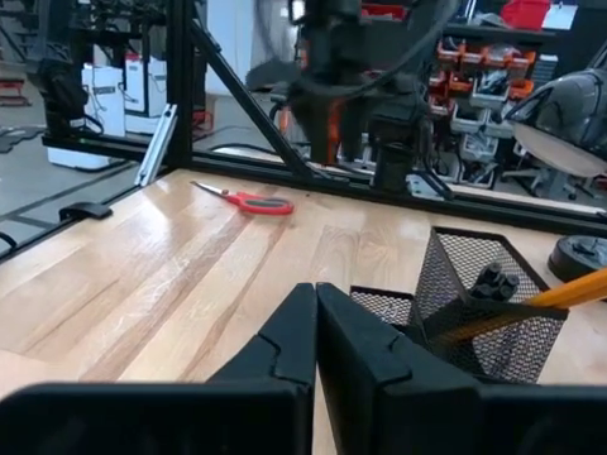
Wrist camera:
**Question:** Does the camera see the spot at <511, 344> at a greater distance than the spot at <13, 90>? Answer yes or no.
**Answer:** no

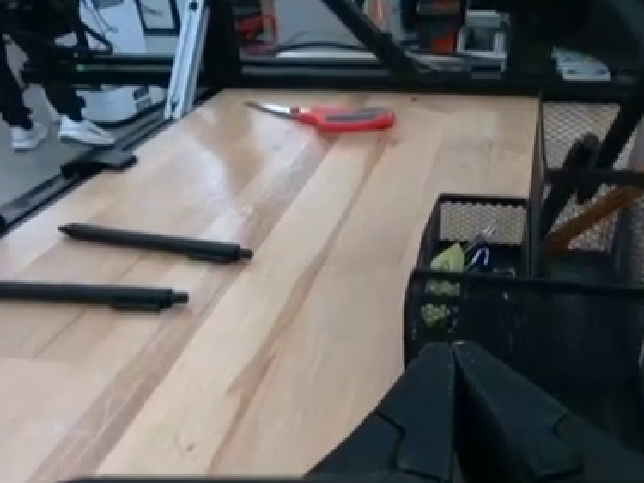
**Question:** Does the camera see the spot at <528, 107> at a greater distance than the spot at <191, 293>? Answer yes or no.
**Answer:** yes

